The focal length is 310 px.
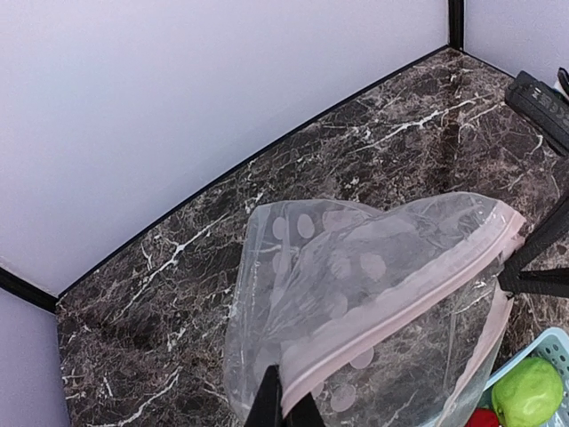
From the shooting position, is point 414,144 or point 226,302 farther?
point 414,144

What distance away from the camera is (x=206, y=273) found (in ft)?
1.496

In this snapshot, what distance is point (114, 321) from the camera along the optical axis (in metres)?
0.463

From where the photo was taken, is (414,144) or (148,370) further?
(414,144)

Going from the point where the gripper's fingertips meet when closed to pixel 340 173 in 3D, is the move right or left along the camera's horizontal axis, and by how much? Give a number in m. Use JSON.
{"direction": "right", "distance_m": 0.098}

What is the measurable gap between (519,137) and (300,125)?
1.385 ft

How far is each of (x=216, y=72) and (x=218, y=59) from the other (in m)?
0.023

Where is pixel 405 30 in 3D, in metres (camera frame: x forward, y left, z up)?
(0.547, -0.284, 0.405)

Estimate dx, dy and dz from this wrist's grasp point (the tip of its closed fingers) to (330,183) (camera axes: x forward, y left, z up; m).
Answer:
(0.380, -0.081, 0.102)

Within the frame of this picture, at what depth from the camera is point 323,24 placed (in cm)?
47.0

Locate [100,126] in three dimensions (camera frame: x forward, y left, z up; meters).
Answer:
(0.419, 0.283, 0.141)

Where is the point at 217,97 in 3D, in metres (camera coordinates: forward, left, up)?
(0.484, 0.101, 0.198)

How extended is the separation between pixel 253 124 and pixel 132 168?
235 millimetres

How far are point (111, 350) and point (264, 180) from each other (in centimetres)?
40.0

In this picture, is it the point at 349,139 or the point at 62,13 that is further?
the point at 349,139

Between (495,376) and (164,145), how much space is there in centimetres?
55.6

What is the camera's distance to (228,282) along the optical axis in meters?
0.435

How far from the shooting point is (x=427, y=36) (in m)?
0.578

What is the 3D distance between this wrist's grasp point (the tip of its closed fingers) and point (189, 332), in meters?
0.361

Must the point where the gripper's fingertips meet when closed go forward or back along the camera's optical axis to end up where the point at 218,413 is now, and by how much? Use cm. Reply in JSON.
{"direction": "forward", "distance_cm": 23.7}

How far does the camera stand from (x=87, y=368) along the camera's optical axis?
1.392 ft

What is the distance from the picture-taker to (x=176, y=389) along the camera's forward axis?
0.364 metres

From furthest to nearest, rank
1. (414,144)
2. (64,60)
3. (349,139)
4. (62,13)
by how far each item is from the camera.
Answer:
(349,139), (414,144), (64,60), (62,13)

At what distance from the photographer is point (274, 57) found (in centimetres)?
47.9

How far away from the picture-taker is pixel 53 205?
454 millimetres

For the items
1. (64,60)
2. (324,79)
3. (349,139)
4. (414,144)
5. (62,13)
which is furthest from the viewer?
(324,79)

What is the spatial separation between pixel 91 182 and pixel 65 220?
10.0 centimetres
